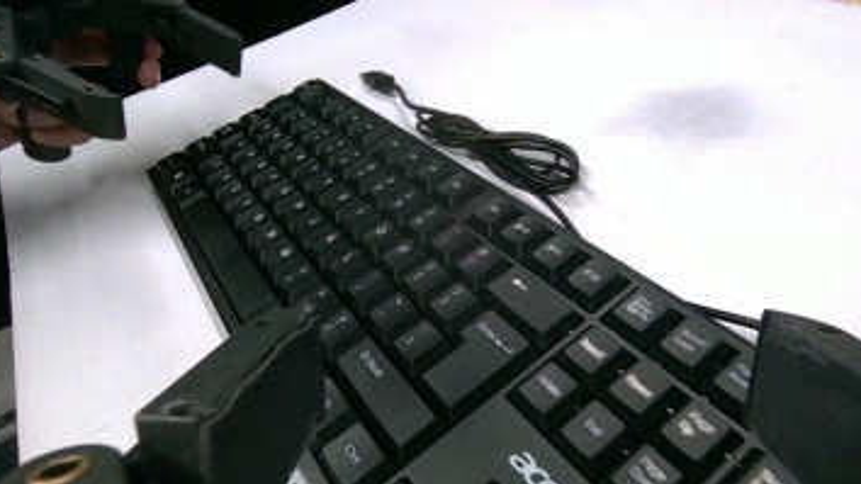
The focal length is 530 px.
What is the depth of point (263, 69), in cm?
44.9
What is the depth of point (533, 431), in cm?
15.4
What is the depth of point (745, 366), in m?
0.149
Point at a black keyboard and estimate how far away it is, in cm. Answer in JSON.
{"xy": [536, 453], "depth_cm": 15.0}
